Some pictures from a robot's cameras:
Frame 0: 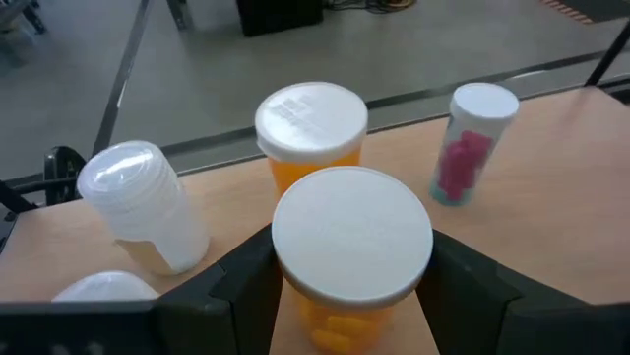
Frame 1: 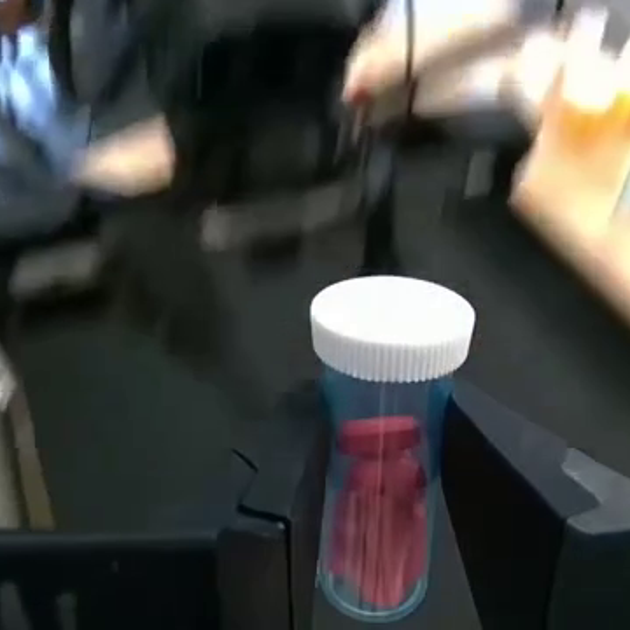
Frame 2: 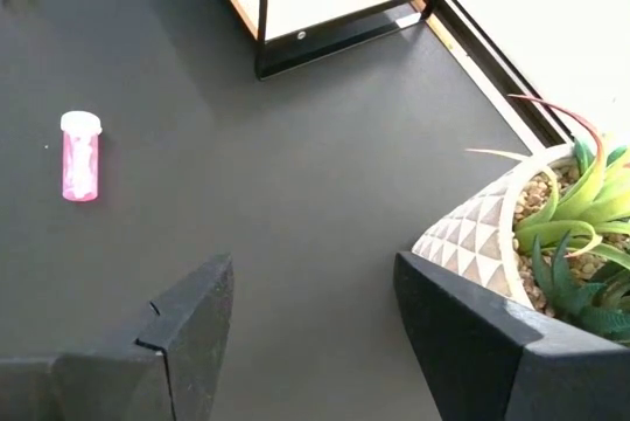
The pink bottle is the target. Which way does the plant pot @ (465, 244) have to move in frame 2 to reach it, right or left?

left

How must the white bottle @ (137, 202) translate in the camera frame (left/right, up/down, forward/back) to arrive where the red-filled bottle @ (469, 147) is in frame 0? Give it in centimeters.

13.7 right, 2.3 up, 2.2 forward

